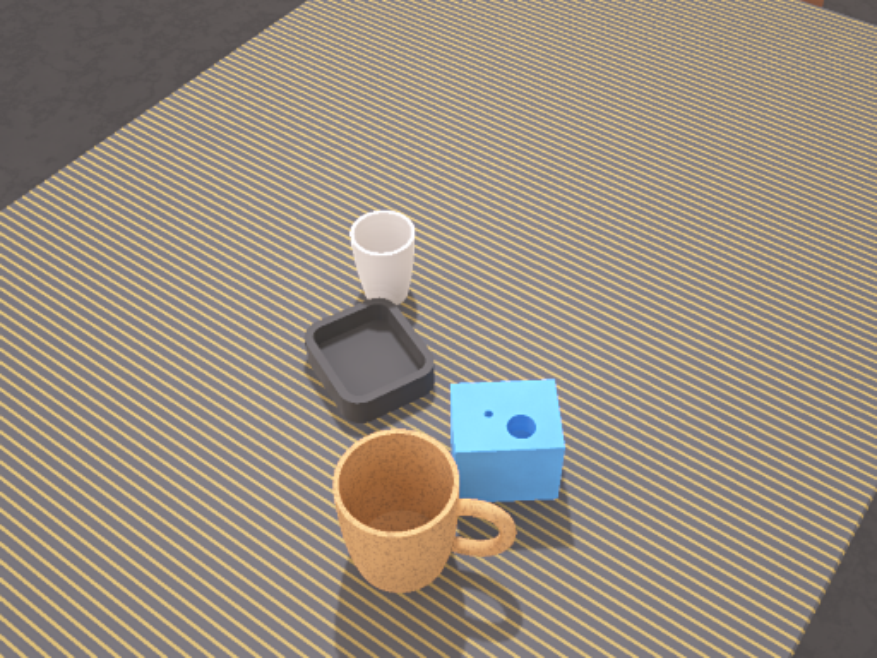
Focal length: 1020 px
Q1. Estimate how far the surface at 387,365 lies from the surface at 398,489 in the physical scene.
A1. 4.7 in

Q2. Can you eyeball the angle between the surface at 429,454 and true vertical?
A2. 1°

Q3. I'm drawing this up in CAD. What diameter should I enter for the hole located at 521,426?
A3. 0.7 in

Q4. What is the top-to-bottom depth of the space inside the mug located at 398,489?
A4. 3.1 in

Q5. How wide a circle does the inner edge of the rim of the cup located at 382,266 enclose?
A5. 1.7 in

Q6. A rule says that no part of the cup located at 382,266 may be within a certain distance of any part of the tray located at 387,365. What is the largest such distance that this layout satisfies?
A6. 0.3 in

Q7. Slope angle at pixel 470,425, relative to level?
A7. 0°

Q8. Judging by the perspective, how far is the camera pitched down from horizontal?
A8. 49°

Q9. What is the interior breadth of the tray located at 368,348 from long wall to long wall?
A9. 2.5 in

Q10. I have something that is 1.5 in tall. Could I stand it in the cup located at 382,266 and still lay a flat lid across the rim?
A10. Yes

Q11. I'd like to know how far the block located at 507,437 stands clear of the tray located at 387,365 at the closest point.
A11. 1.6 in

